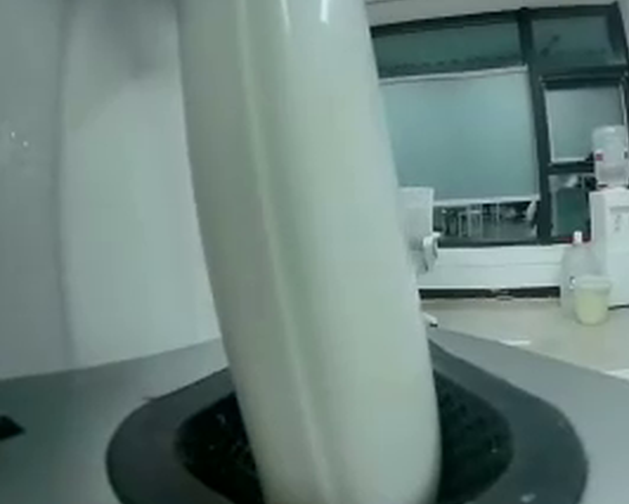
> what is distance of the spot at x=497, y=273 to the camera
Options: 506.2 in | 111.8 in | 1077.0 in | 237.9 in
111.8 in
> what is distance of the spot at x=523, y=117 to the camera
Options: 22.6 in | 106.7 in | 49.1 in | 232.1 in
106.7 in
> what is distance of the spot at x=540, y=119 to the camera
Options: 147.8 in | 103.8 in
103.8 in
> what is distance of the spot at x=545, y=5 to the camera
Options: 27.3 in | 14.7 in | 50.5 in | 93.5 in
93.5 in
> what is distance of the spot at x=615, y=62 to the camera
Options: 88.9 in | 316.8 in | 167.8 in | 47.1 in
88.9 in
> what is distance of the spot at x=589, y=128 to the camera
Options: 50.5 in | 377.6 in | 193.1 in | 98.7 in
98.7 in
